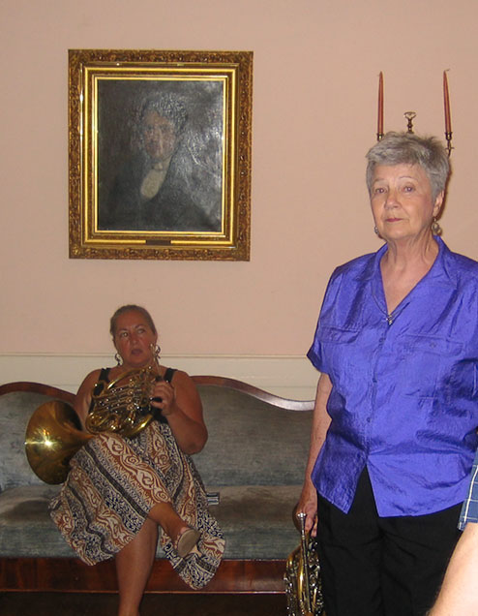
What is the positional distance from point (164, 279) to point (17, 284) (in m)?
0.69

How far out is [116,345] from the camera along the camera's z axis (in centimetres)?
332

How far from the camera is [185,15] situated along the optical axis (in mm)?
3527

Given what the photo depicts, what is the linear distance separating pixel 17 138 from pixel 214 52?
0.98 metres

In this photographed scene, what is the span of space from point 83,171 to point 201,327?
2.94 ft

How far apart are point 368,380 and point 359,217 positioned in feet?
6.38

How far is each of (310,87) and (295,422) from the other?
1510 mm

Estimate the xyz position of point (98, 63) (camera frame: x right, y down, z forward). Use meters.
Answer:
(-0.64, -1.10, 3.54)

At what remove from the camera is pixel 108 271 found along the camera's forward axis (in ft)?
11.9

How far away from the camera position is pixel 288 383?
12.0ft

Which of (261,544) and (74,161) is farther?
(74,161)

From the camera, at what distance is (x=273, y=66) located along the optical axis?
354 centimetres

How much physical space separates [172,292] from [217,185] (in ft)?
1.76

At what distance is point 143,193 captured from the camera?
3580 millimetres

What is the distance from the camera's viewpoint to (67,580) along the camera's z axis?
291cm

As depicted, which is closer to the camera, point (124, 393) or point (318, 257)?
point (124, 393)

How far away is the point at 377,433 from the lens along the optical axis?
1.75 meters

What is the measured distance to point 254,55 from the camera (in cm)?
353

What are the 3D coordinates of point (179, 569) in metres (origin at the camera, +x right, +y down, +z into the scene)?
(-0.21, 0.93, 2.78)

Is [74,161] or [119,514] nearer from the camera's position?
[119,514]

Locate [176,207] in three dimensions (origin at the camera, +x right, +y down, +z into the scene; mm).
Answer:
(-285, -458, 3580)
